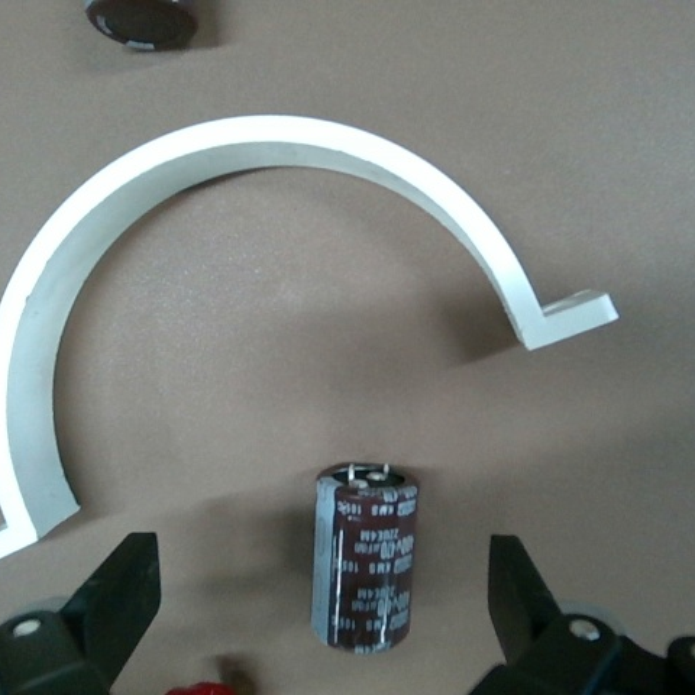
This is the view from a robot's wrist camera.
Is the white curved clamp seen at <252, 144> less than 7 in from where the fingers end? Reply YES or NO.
YES.
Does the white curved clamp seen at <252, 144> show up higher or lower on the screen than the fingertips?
Higher.
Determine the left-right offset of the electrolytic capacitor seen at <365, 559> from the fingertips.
Right by 0.5 in.
